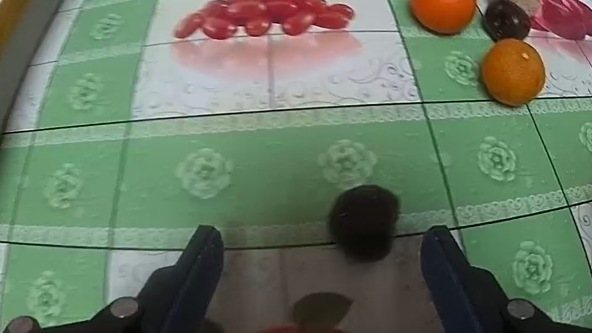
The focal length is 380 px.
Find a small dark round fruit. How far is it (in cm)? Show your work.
Location: (362, 219)
Opposite edges: (354, 259), (369, 185)
Apparent size = sqrt((369 - 354)^2 + (259 - 185)^2) = 76 px
Real size ≈ 2.5 cm
Depth = focal length * real size / apparent size = 380 * 2.5 / 76 = 12.5 cm
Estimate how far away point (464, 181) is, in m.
0.147
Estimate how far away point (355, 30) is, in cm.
19.0
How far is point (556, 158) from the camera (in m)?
0.154
